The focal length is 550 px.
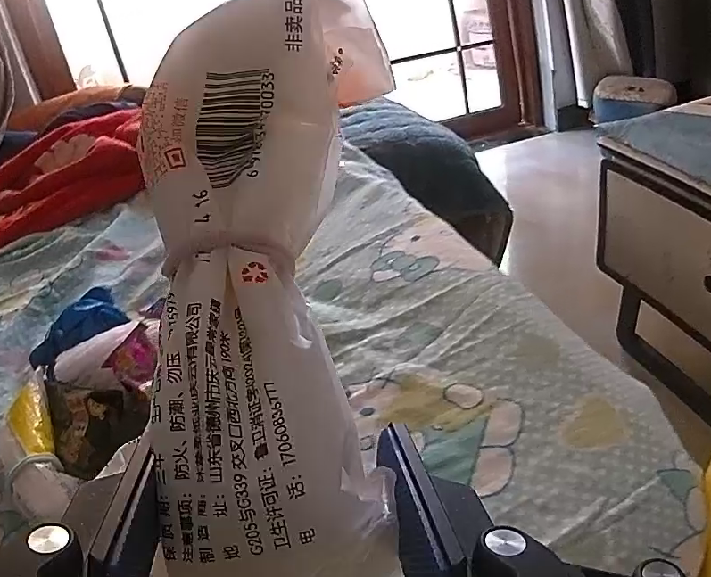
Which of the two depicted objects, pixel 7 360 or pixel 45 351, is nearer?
pixel 45 351

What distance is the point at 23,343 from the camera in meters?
0.36

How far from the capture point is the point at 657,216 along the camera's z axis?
0.79 m

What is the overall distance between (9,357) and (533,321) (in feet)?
1.18

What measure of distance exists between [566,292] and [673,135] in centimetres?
50.8

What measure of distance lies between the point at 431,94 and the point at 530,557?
6.776 ft

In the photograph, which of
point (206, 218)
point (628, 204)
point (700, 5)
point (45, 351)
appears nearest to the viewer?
point (206, 218)

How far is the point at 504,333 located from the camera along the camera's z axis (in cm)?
29.5

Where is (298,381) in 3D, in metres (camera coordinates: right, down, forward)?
(-0.010, 0.016, 0.094)

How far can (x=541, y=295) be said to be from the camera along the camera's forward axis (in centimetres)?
124.8

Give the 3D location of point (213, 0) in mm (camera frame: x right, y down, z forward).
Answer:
(-424, -926, 1535)

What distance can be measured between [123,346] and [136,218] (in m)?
0.29

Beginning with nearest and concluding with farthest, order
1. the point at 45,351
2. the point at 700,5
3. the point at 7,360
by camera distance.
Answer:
the point at 45,351, the point at 7,360, the point at 700,5

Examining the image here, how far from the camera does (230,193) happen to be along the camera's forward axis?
11.2 centimetres

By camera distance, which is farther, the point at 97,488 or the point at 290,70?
the point at 290,70

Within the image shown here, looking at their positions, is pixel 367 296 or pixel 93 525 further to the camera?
pixel 367 296

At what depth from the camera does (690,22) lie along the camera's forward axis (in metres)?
1.70

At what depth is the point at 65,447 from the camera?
253mm

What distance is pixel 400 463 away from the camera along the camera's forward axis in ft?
0.32

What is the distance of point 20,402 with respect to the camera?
24.9cm

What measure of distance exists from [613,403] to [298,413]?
20.8 centimetres

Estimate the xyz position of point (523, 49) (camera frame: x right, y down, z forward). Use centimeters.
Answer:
(66.5, -90.6, 189.4)

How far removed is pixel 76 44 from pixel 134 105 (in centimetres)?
53.4
